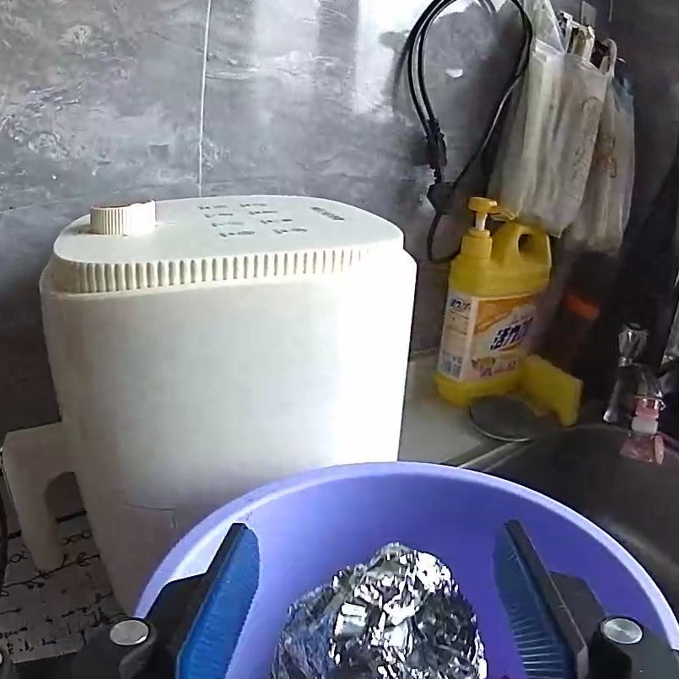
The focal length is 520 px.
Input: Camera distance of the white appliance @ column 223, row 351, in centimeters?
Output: It's roughly 21.0 centimeters from the lens.
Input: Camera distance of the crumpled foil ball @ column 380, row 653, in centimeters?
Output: It's roughly 10.2 centimeters from the lens.
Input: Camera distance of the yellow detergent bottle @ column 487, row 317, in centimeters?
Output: It's roughly 55.9 centimeters from the lens.
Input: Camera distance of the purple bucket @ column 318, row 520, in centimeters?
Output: It's roughly 22.7 centimeters from the lens.
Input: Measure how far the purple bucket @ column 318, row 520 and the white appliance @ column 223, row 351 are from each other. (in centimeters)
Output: About 8.5 centimeters apart.
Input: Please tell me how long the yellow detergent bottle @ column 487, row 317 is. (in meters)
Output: 0.229 meters or so.
